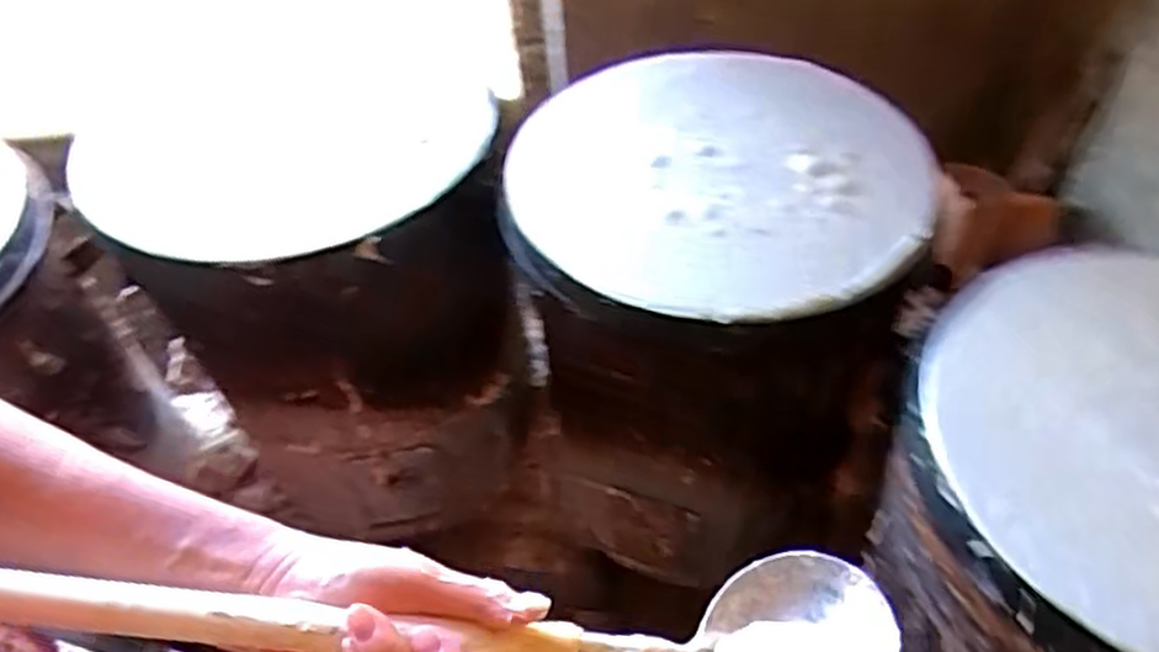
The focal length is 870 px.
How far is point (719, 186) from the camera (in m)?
0.75
